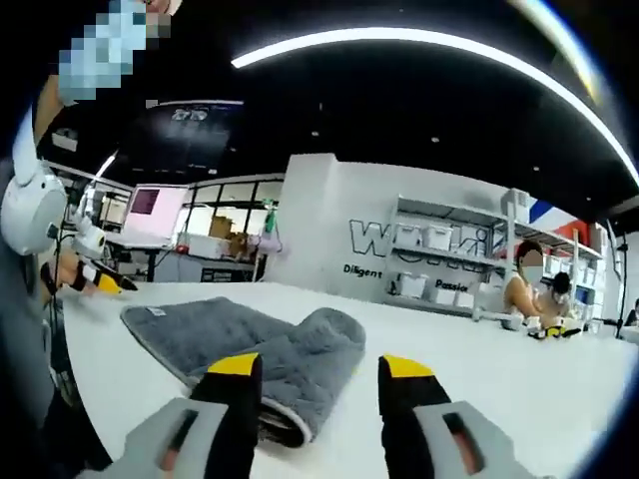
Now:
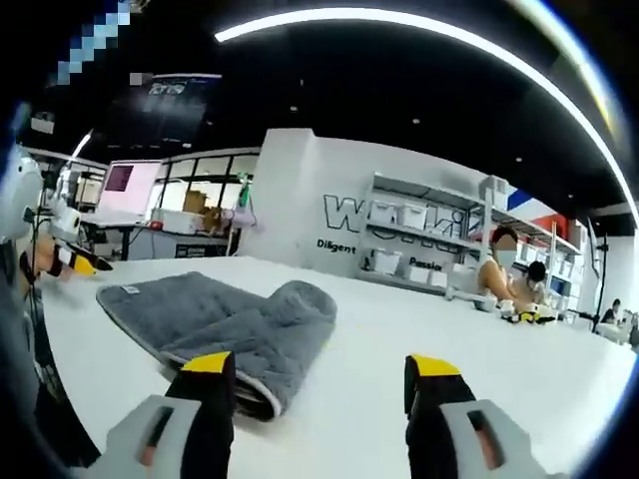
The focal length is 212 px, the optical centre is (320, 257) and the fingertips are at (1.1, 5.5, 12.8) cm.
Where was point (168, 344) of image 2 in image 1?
[195, 369]
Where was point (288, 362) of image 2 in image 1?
[318, 390]
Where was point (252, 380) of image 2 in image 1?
[283, 408]
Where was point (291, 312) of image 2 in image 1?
[320, 340]
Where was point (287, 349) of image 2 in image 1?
[317, 378]
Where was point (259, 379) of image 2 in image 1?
[290, 407]
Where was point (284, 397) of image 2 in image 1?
[315, 424]
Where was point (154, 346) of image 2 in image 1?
[180, 369]
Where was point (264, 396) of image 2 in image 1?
[293, 423]
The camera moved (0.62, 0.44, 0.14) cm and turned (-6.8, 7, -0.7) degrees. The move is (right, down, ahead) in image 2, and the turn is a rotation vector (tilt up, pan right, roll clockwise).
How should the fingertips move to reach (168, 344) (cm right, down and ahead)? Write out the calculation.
In image 1: (195, 369)
Lens distortion: too large to triangulate
Estimated depth ~ 19.1 cm
Right of the camera ~ -18.6 cm
Down from the camera ~ 10.6 cm
Offset = (right, down, depth) - fingertips = (-18.6, 10.6, 19.1) - (1.1, 5.5, 12.8) = (-19.7, 5.1, 6.3) cm
Is that point where the fingertips would close? no
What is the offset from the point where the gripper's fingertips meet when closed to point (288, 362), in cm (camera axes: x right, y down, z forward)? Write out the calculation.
In image 1: (318, 390)
Lens distortion: too large to triangulate
Estimated depth ~ 19.3 cm
Right of the camera ~ -3.3 cm
Down from the camera ~ 10.6 cm
Offset = (right, down, depth) - fingertips = (-3.3, 10.6, 19.3) - (1.1, 5.5, 12.8) = (-4.4, 5.1, 6.5) cm
Is that point where the fingertips would close? no
